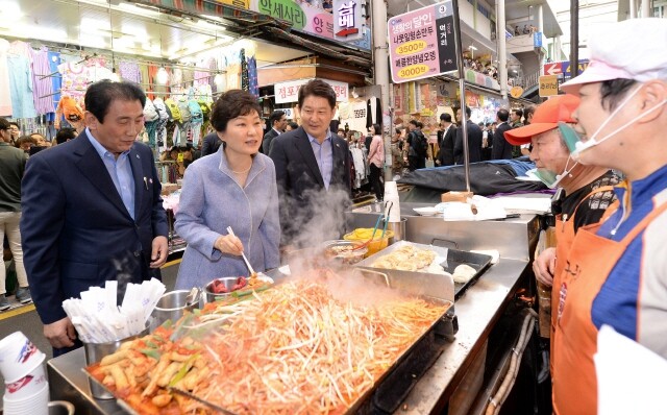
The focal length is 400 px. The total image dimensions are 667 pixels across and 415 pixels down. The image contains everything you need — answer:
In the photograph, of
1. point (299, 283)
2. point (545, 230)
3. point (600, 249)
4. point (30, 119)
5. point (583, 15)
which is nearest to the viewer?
point (600, 249)

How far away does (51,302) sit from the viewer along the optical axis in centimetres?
217

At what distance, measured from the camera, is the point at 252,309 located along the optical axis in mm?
1546

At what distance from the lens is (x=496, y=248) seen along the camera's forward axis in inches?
116

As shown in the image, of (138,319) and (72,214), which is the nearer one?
(138,319)

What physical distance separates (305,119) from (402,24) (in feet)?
14.2

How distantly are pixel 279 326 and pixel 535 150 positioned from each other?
6.60 feet

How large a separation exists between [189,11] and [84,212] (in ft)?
22.0

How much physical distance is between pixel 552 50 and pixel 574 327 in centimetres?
4009

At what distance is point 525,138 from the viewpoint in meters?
2.60

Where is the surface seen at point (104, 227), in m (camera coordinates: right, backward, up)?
(-1.36, -2.39, -0.12)

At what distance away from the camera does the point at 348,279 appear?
2.05 m

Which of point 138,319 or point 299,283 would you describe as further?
point 299,283

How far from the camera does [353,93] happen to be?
44.4 feet

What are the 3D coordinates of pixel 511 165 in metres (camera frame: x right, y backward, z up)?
(2.28, -5.14, 0.54)

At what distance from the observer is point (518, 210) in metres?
3.34

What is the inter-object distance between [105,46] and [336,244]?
839 centimetres

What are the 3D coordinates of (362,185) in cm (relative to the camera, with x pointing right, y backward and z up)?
(96, -1337, 75)

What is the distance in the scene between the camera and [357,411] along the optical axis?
1173 millimetres

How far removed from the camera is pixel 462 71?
11.8 feet

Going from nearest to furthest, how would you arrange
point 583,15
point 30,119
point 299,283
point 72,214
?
point 299,283 < point 72,214 < point 30,119 < point 583,15

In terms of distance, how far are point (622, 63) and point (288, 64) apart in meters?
11.2

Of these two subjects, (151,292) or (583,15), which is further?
(583,15)
